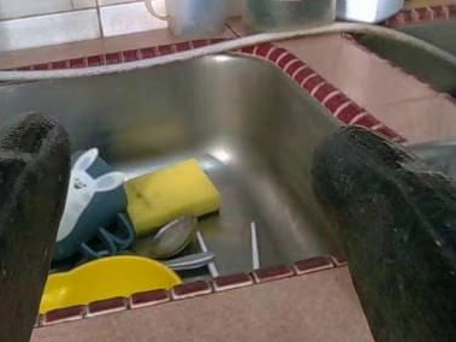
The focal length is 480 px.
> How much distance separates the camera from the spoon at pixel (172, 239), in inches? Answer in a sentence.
The spoon at pixel (172, 239) is at a depth of 18.7 in.
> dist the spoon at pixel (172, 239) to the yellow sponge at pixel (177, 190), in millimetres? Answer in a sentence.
Between the spoon at pixel (172, 239) and the yellow sponge at pixel (177, 190), the distance is 57 mm.
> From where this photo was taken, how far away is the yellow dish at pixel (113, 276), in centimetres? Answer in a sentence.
The depth of the yellow dish at pixel (113, 276) is 38.2 cm.
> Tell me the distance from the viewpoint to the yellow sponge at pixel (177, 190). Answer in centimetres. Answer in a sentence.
Measured from the camera, the yellow sponge at pixel (177, 190) is 51.4 cm away.
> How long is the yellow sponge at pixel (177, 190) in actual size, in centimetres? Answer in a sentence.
Judging from the image, the yellow sponge at pixel (177, 190) is about 9.2 cm long.
